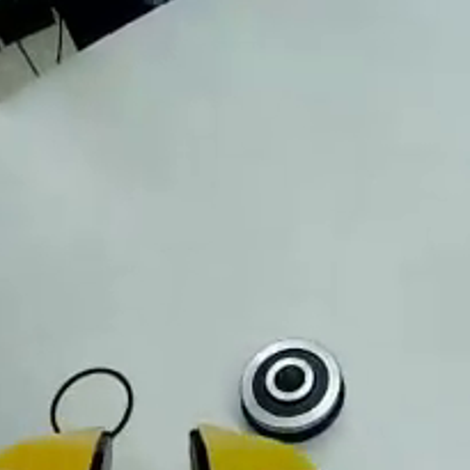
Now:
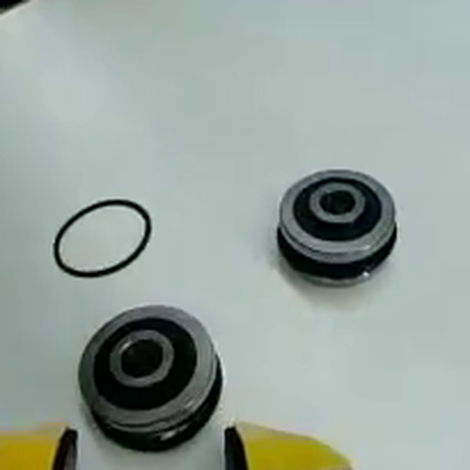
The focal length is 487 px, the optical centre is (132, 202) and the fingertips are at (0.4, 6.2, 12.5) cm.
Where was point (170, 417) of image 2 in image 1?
out of view
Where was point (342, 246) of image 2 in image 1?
[298, 419]
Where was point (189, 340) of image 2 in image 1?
out of view
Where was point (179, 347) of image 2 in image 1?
out of view
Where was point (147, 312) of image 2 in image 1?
out of view
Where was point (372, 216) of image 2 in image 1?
[322, 387]
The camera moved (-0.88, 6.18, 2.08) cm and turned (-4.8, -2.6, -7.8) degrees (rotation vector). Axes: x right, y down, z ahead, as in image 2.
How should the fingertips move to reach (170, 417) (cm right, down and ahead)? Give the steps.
In image 1: out of view, so can't triangulate
Estimated depth: about 12.4 cm
Right of the camera: about 1.0 cm
Down from the camera: about 5.9 cm
Offset = (right, down, depth) - fingertips = (1.0, 5.9, 12.4) - (0.4, 6.2, 12.5) = (0.6, -0.3, -0.1) cm
Between the fingers? yes
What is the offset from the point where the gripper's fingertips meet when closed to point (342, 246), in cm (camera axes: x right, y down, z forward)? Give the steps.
In image 1: (298, 419)
Lens distortion: too large to triangulate
Estimated depth: about 14.6 cm
Right of the camera: about 6.8 cm
Down from the camera: about 1.4 cm
Offset = (right, down, depth) - fingertips = (6.8, 1.4, 14.6) - (0.4, 6.2, 12.5) = (6.4, -4.8, 2.1) cm
Between the fingers? no
